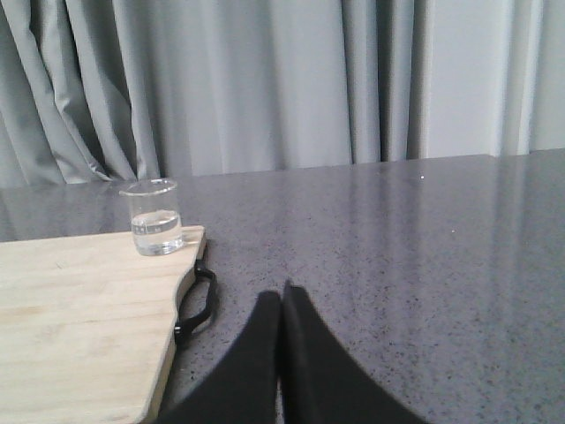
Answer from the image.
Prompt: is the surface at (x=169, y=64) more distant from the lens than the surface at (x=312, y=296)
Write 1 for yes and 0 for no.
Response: 1

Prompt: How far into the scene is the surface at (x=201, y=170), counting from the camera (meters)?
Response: 0.796

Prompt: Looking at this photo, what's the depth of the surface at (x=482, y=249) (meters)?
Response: 0.408

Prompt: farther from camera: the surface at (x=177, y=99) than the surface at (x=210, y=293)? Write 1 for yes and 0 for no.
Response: 1

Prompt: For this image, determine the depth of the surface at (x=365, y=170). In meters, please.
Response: 0.726

